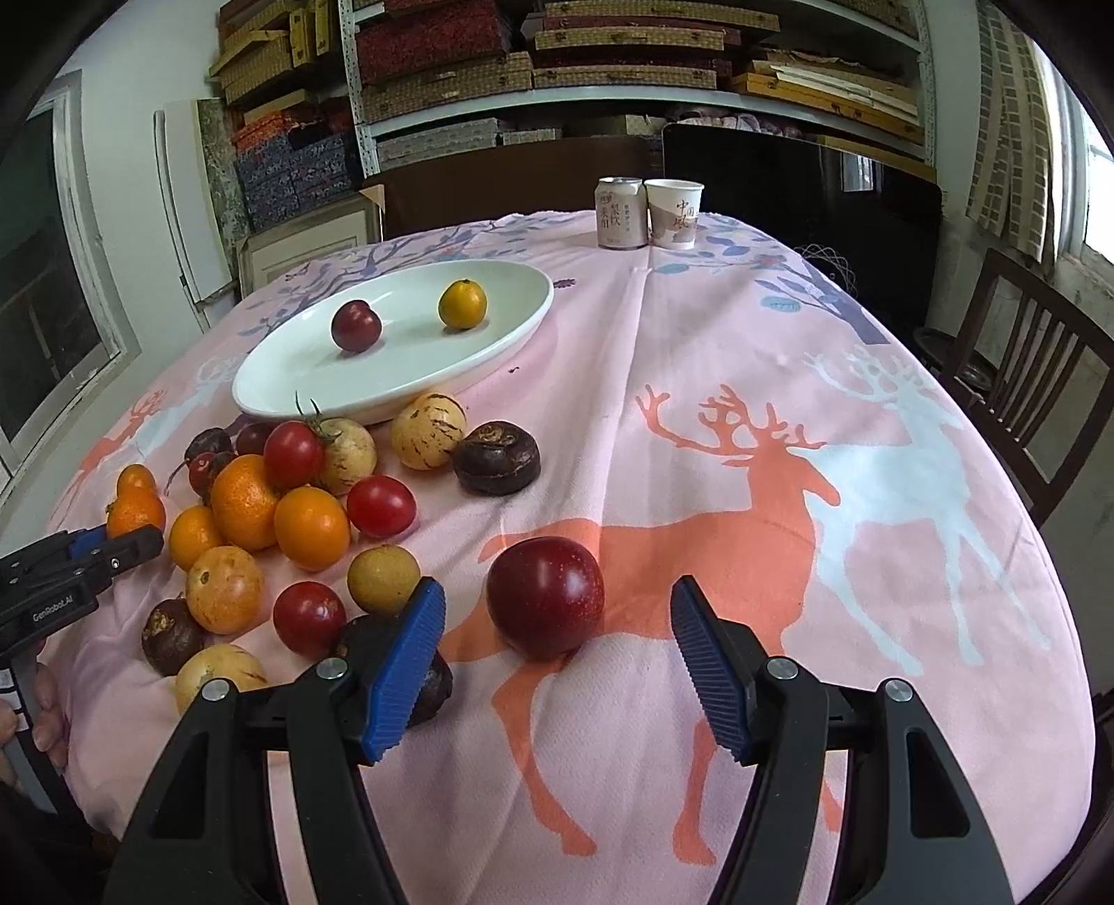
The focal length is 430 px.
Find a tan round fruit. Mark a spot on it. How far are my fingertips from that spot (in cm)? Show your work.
Where the fingertips would meet: pixel (563, 592), depth ≈ 12.9 cm
Tan round fruit: pixel (431, 425), depth ≈ 19.3 cm
Forward = object depth - fingertip depth = 19.3 - 12.9 = 6.4 cm
Right of the fingertips ≈ -6.1 cm
Down from the fingertips ≈ -5.9 cm
Distance = √(forward² + right² + down²) = √(6.4² + (-6.1)² + (-5.9)²) = 10.6 cm
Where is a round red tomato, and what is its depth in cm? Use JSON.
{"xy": [307, 617], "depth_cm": 13.0}
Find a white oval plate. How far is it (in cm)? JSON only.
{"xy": [416, 356], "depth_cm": 28.9}
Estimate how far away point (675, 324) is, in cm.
29.7
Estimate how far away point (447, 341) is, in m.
0.302
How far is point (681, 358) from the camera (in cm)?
25.6
